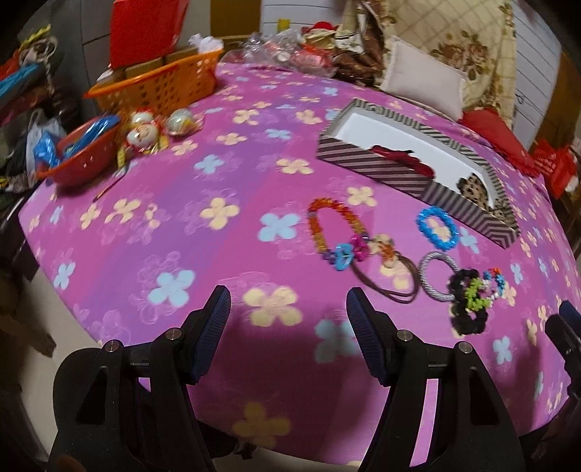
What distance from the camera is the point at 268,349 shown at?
14.4 cm

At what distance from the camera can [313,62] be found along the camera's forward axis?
2.287 ft

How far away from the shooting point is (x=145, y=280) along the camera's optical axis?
165mm

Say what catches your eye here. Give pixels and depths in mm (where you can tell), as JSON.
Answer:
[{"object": "orange basket", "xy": [159, 85], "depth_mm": 286}, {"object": "blue bead bracelet", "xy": [436, 228]}, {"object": "red bowl", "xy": [78, 163]}, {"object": "silver ring", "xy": [436, 274]}, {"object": "black scrunchie", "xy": [467, 308], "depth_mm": 163}, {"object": "striped box", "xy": [366, 163], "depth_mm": 255}]

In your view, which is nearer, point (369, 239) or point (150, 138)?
point (369, 239)

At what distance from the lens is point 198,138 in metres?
0.31

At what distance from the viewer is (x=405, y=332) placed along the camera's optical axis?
74 millimetres

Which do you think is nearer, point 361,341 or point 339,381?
point 361,341

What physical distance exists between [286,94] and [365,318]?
52.9 centimetres

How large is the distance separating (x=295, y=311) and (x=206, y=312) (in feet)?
0.29

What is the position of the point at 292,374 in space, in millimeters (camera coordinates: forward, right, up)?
(133, 4, -94)

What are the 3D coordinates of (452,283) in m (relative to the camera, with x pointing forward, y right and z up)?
(0.174, 0.163, -0.045)

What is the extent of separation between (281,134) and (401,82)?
31.35 inches

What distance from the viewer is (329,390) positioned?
0.416 ft

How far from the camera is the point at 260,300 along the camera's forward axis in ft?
0.54

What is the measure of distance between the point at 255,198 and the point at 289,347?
5.96 inches

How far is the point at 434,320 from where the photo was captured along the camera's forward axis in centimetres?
15.9

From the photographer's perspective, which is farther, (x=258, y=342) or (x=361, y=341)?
(x=258, y=342)
